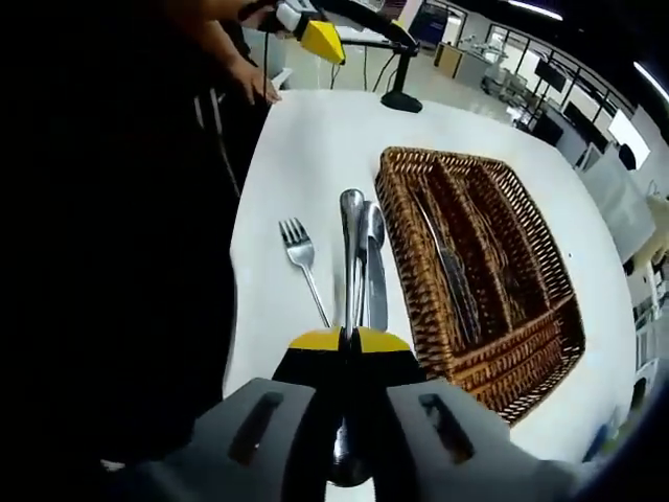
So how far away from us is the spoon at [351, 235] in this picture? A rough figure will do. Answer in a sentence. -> The camera sees the spoon at [351, 235] at a depth of 16 centimetres.
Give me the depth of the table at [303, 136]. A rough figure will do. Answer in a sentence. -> Relative to the camera, the table at [303, 136] sits at a depth of 35 centimetres.
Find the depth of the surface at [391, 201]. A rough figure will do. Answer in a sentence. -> The distance from the camera to the surface at [391, 201] comes out to 25 centimetres.
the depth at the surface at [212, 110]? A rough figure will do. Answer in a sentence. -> From where the picture was taken, the surface at [212, 110] is about 38 centimetres away.
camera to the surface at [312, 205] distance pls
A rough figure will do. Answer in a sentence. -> The surface at [312, 205] appears at a camera distance of 27 centimetres.
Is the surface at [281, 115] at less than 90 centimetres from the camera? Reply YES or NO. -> YES
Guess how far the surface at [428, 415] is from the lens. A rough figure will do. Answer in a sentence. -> Judging by eye, the surface at [428, 415] is 4 centimetres from the camera.
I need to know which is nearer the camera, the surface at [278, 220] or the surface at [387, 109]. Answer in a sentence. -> The nearer to the camera, of the surface at [278, 220] and the surface at [387, 109], is the surface at [278, 220].
